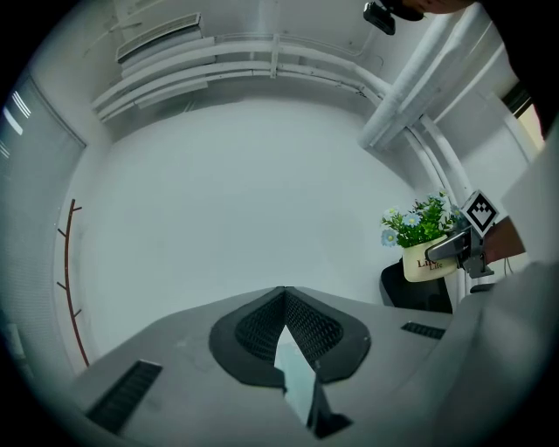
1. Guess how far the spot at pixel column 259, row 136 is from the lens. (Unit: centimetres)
80.3 centimetres
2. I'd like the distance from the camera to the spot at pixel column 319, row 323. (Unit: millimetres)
68 millimetres
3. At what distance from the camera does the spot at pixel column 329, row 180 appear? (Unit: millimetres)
764 millimetres
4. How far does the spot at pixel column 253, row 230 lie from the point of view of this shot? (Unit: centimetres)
61.9 centimetres
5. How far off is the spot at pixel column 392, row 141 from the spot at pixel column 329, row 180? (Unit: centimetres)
87.5 centimetres
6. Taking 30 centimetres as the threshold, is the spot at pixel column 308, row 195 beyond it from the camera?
Yep
